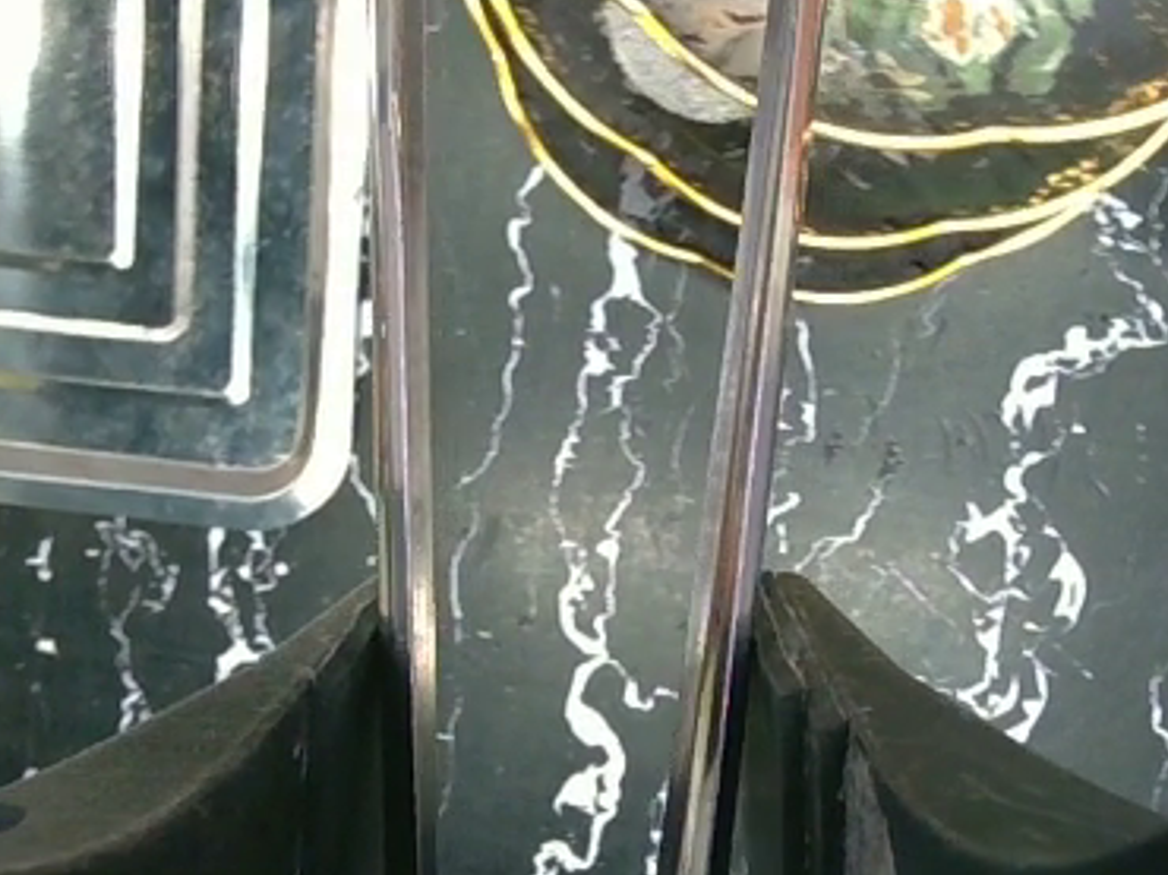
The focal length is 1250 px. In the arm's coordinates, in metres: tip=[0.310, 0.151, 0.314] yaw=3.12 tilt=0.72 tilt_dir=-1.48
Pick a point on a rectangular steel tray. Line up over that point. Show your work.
Rectangular steel tray: at (1, 42)
Spot straight below the gripper: (678, 362)
Gap right in the image ≈ -0.237 m
Gap up in the image ≈ 0.109 m
Image right, in the arm's axes = (cos(yaw), sin(yaw)) = (cos(3.12), sin(3.12)) = (-1.000, 0.022)
Image up, in the arm's axes = (-sin(yaw), cos(yaw)) = (-0.022, -1.000)
Move = gap right × image right + gap up × image up = -0.237 × (-1.000, 0.022) + 0.109 × (-0.022, -1.000) = (0.235, -0.114) m
Target = tip + move = (0.310, 0.151) + (0.235, -0.114) = (0.545, 0.037) m
Length of the move = √(0.235² + (-0.114)²) = 0.261 m
Lined up already (within 0.02 m)? 0.261 ≥ 0.02, so no
